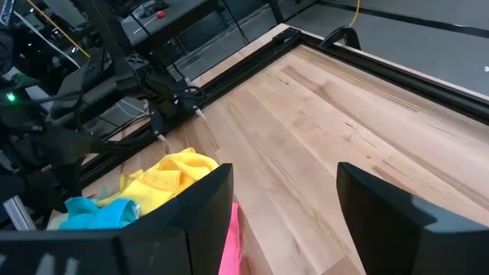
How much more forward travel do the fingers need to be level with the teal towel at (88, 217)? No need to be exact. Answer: ~9 in
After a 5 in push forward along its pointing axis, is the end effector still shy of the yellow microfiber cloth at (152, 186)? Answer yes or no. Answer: Yes
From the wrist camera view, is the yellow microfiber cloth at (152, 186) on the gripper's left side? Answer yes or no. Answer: Yes
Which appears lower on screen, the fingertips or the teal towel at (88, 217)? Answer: The teal towel at (88, 217)
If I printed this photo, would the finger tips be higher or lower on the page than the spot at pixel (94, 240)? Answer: Higher
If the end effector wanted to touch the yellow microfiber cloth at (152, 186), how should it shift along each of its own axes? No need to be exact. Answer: 8 in to the left, 7 in down, 11 in forward
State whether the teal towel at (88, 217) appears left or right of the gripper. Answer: Left
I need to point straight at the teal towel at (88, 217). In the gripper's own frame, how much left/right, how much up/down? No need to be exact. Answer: 11 in to the left, 8 in down
